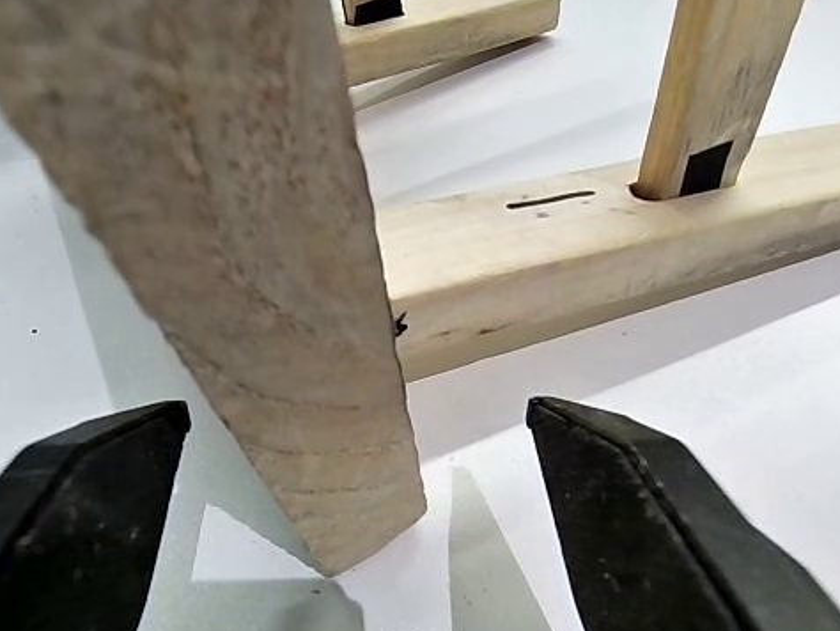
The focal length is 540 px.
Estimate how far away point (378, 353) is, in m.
0.084
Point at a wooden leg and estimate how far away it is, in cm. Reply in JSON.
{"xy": [165, 66], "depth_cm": 5.1}
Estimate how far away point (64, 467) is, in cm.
6.7
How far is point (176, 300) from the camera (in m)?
0.063
